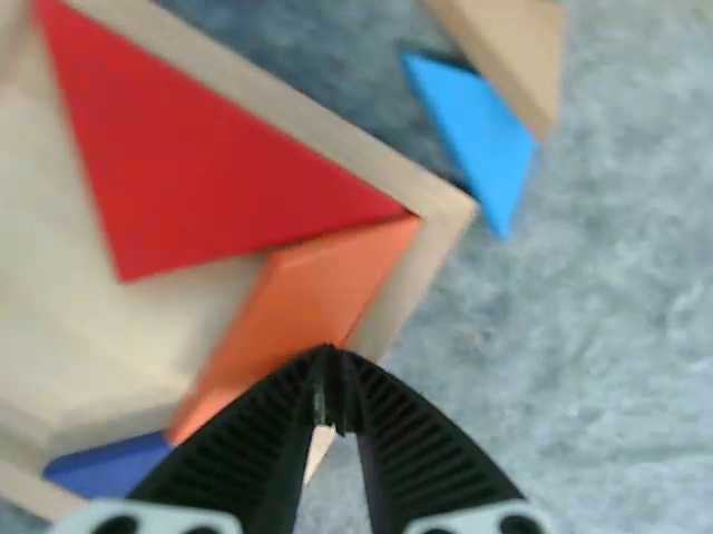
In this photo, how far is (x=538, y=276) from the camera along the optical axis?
12.4 cm

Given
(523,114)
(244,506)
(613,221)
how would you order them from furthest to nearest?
(613,221) → (523,114) → (244,506)

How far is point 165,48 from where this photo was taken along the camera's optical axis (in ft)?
0.34

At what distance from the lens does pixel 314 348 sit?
11.6cm

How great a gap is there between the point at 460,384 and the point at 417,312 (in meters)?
0.02

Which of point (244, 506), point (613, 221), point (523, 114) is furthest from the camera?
point (613, 221)

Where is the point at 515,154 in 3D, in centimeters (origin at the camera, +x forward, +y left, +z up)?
(11.0, -3.2, 2.5)

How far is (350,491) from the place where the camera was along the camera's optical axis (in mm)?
133

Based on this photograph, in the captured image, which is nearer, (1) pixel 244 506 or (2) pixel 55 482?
(1) pixel 244 506

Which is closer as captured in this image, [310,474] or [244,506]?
[244,506]

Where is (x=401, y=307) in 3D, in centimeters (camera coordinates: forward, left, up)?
(11.6, -0.7, -0.9)

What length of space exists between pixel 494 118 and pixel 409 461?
0.236ft

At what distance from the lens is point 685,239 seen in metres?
0.12

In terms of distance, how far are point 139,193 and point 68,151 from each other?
0.072ft

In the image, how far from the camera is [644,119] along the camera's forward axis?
4.65 inches

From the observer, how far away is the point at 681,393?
131 mm

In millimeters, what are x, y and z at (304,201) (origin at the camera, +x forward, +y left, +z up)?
(110, 14, 14)

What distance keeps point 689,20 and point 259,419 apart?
0.13 meters

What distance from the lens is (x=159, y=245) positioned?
0.11m

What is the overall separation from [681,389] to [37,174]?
16.6 centimetres

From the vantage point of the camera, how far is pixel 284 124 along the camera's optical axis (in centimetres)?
10.8

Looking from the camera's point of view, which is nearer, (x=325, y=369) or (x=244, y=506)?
(x=244, y=506)

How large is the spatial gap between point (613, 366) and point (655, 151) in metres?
0.05
